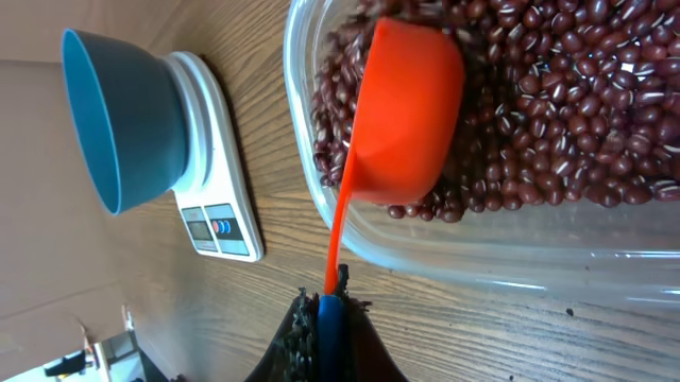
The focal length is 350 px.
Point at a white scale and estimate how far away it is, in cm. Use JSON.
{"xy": [210, 195], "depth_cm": 34.8}
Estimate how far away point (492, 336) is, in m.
0.182
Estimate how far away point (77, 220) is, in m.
0.952
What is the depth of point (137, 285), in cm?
83.0
